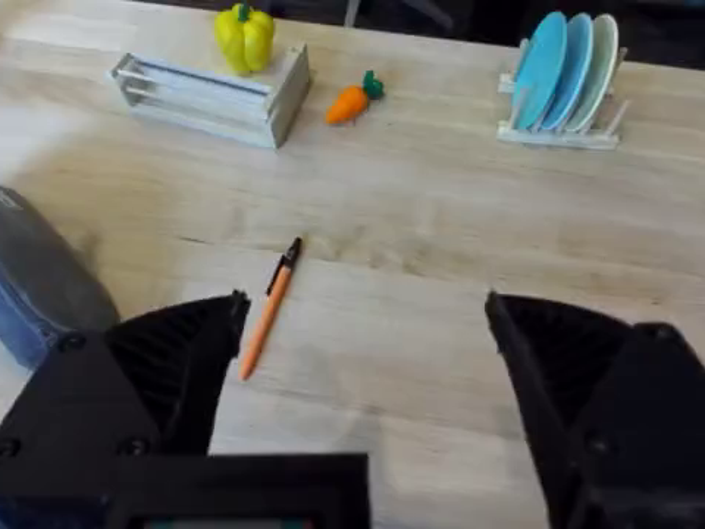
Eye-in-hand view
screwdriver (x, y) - Not in view
